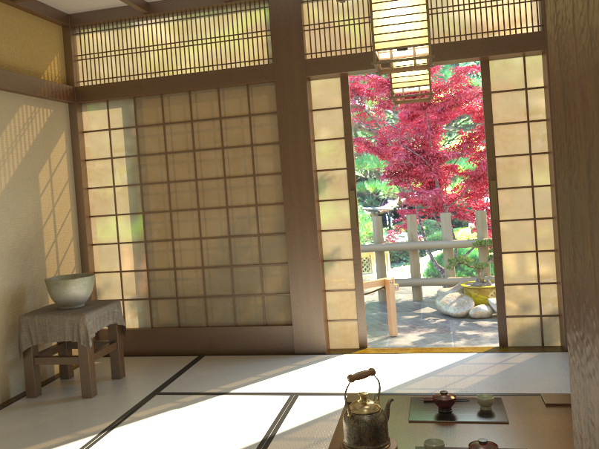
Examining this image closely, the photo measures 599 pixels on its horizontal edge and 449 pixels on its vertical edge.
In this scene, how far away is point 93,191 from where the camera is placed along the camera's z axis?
574 centimetres

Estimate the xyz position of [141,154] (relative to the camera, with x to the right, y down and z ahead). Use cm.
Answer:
(-137, -60, 562)

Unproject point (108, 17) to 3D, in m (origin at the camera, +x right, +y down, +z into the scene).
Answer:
(-1.63, -1.77, 5.50)

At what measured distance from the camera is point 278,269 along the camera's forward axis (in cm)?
546

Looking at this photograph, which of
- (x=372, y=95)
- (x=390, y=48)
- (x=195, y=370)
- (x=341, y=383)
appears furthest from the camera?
(x=372, y=95)

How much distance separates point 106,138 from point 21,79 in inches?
38.7

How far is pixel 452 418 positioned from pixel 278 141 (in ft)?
10.1

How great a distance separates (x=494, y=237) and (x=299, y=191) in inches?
61.6

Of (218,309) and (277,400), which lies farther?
(218,309)

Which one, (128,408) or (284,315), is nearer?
(128,408)

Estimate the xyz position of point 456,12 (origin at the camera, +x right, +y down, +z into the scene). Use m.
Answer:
(1.20, -1.62, 5.04)

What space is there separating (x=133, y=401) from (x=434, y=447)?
258 centimetres

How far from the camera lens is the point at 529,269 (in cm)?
519

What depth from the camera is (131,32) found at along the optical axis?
5.56 meters

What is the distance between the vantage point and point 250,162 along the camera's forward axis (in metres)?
5.44

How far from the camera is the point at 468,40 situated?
16.3ft

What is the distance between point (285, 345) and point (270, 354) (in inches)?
5.7

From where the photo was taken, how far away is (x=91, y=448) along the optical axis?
143 inches

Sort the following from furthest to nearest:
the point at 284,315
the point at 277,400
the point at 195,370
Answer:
the point at 284,315 > the point at 195,370 > the point at 277,400

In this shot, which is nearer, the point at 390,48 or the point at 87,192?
the point at 390,48

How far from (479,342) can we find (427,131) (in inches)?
119

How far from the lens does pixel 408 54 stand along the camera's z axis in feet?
8.89

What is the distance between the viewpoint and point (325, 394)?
4.32 m
